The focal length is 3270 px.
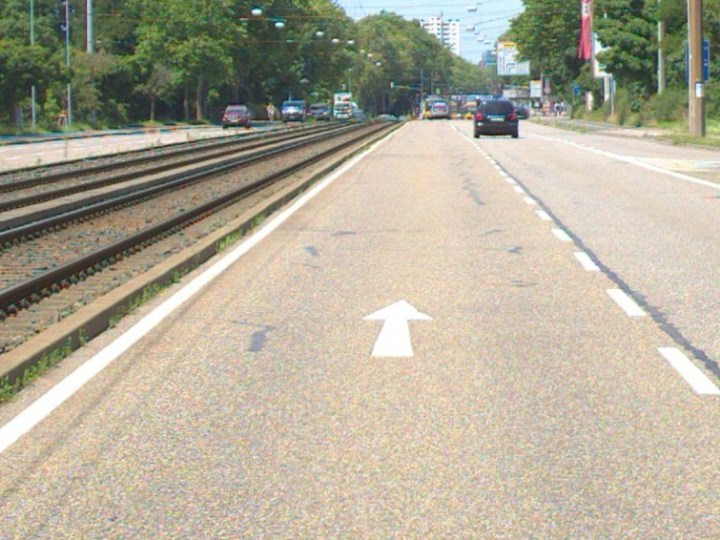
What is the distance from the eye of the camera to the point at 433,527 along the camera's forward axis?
38.0ft

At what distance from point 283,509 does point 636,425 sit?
3404 mm

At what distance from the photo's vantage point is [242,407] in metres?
15.7

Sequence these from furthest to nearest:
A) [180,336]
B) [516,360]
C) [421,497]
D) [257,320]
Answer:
[257,320], [180,336], [516,360], [421,497]

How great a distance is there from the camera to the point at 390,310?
22.7 m

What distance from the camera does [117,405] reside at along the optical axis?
15.7m

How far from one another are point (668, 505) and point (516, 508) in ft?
2.02

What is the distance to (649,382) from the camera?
1729cm

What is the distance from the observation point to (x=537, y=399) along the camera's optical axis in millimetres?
16247

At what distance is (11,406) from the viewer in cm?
1525

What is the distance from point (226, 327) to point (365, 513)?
29.6 ft

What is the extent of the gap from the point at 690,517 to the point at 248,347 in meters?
7.70

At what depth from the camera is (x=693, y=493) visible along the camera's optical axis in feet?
40.9

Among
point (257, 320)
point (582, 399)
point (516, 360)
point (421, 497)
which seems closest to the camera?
point (421, 497)

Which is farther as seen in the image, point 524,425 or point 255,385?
point 255,385

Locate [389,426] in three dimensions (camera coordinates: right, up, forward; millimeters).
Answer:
(133, -708, 14924)

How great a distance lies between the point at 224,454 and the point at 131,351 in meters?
5.23

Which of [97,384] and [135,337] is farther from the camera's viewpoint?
[135,337]

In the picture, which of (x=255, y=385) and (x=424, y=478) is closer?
(x=424, y=478)

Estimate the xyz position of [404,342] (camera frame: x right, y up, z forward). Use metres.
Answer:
(0.27, -0.44, 19.84)

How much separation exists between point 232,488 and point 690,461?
7.00ft

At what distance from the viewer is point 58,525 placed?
455 inches

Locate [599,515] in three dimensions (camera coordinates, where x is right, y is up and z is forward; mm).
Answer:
(875, -893, 11967)
